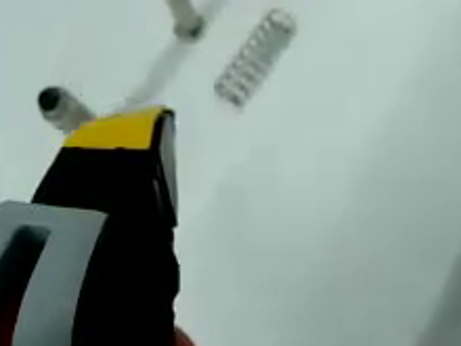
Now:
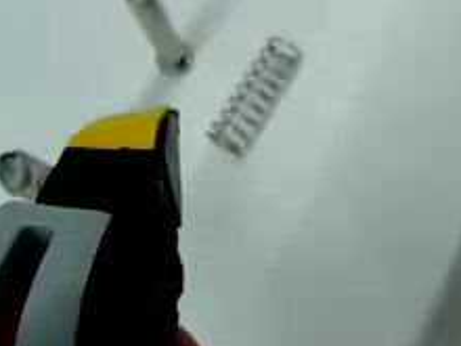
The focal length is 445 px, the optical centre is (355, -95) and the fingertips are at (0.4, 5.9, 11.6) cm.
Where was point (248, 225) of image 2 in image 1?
[247, 185]
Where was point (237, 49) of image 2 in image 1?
[242, 20]
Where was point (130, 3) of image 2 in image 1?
out of view
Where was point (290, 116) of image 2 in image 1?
[284, 79]
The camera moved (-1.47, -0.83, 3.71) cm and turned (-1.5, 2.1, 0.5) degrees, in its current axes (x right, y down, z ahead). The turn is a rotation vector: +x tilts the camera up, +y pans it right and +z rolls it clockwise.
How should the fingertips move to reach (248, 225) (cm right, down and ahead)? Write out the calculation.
In image 1: (247, 185)
Lens distortion: too large to triangulate
Depth ≈ 13.0 cm
Right of the camera ≈ -3.9 cm
Down from the camera ≈ 11.8 cm
From the fingertips = (right, down, depth) - fingertips = (-3.9, 11.8, 13.0) - (0.4, 5.9, 11.6) = (-4.3, 5.9, 1.4) cm
Would closing now pinch that exact spot? no
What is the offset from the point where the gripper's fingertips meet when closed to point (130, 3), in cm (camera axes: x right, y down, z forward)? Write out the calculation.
In image 1: out of view, so can't triangulate
Depth ≈ 13.2 cm
Right of the camera ≈ -7.4 cm
Down from the camera ≈ 3.2 cm
From the fingertips = (right, down, depth) - fingertips = (-7.4, 3.2, 13.2) - (0.4, 5.9, 11.6) = (-7.8, -2.7, 1.6) cm
Would closing now pinch that exact spot? no
